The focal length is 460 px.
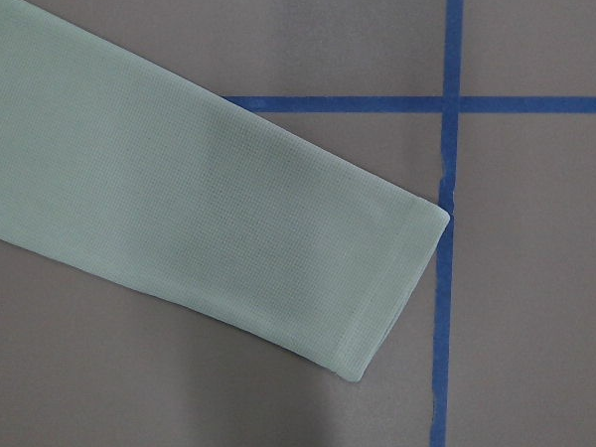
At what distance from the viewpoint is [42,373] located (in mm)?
316

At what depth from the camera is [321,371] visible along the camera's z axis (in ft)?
0.989

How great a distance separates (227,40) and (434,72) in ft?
0.431

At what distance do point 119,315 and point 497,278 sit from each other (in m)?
0.247

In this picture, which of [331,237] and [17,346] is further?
[17,346]

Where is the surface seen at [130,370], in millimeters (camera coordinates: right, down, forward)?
(-113, 99, 311)

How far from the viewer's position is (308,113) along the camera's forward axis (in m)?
0.291

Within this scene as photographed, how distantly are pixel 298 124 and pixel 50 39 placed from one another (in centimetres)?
17.3

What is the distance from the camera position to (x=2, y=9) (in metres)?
0.300

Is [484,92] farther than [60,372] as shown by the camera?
No

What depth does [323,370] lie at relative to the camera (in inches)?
11.86

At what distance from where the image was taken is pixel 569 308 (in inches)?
11.30

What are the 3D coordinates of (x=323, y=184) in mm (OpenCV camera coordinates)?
(16, -25, 293)

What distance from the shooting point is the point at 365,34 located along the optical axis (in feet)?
0.933

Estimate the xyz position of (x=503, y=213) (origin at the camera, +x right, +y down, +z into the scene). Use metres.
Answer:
(0.128, -0.007, 0.286)

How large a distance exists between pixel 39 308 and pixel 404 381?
24.9cm

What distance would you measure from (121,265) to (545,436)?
0.971 feet

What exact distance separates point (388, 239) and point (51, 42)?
0.838ft

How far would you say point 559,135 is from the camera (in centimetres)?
28.0

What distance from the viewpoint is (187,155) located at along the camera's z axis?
11.77 inches

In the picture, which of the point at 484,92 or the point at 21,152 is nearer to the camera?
the point at 484,92
